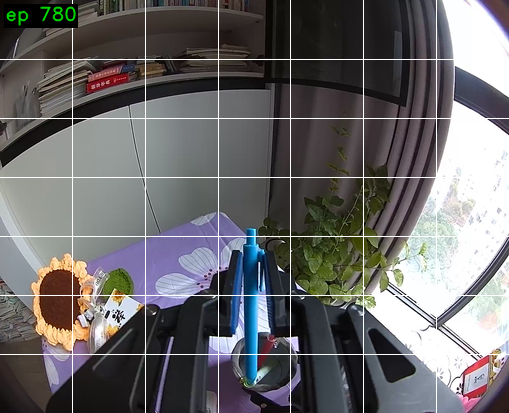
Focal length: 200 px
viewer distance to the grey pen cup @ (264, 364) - 181mm.
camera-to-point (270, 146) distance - 821mm.
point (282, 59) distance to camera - 571mm.
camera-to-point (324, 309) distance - 69mm.
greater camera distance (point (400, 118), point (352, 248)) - Point (352, 248).
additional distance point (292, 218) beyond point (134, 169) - 459mm.
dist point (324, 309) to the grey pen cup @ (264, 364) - 188mm.
